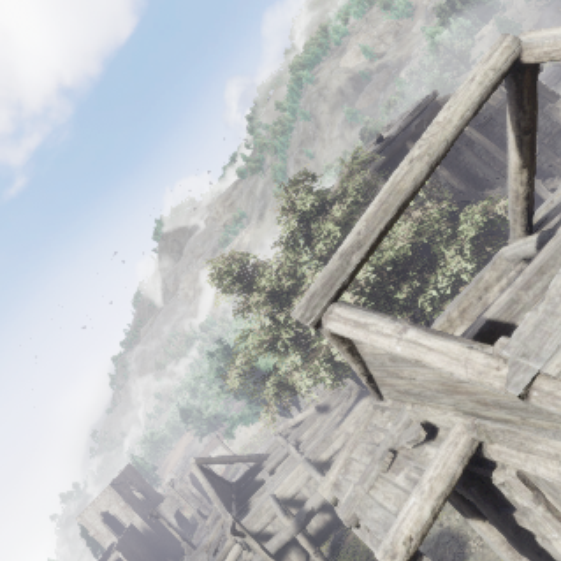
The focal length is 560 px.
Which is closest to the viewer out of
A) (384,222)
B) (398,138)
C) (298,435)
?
(384,222)

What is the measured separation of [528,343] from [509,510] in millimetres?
5391

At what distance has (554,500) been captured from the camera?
8112 mm

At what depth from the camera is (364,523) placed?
31.4 ft

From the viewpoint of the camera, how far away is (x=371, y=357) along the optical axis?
9243mm

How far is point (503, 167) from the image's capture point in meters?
30.8

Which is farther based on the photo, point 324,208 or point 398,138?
point 398,138

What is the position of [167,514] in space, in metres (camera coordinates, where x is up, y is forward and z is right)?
(-25.43, 58.30, -12.29)

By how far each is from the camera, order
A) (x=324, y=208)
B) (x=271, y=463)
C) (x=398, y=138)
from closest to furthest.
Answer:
1. (x=324, y=208)
2. (x=398, y=138)
3. (x=271, y=463)

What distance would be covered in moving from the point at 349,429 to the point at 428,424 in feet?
55.8

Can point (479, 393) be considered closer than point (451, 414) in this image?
Yes

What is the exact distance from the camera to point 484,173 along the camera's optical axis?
30.7 meters

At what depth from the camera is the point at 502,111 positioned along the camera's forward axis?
31.2 meters

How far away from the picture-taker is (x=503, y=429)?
24.7 ft

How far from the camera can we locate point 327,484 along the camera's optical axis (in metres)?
12.4

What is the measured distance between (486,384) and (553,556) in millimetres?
5816

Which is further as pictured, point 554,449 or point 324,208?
point 324,208

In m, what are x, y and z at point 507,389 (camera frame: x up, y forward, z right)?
(-1.07, 5.79, 2.11)

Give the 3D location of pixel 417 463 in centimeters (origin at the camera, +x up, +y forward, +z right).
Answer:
(-299, 942, 213)

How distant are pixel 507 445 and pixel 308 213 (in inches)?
557

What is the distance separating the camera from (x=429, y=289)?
2065 cm

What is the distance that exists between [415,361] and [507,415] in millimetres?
1252

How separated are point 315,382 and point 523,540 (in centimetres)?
1414
